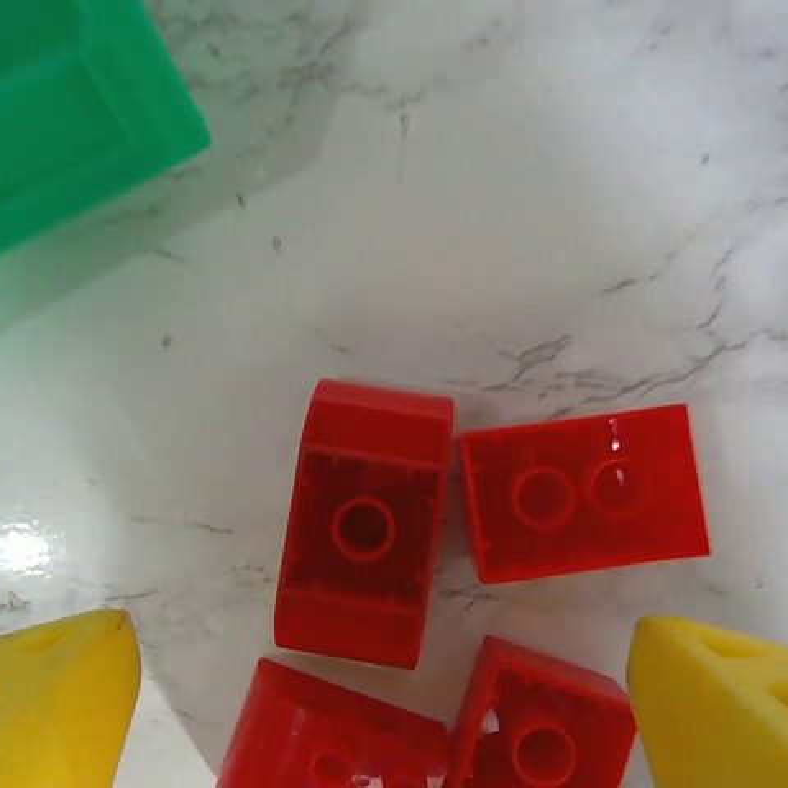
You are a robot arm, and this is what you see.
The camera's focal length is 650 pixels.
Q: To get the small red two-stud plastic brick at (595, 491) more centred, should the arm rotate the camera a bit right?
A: yes
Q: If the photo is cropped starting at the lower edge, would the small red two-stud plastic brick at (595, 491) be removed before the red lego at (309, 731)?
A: no
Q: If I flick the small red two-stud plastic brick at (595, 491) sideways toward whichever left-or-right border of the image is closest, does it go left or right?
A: right
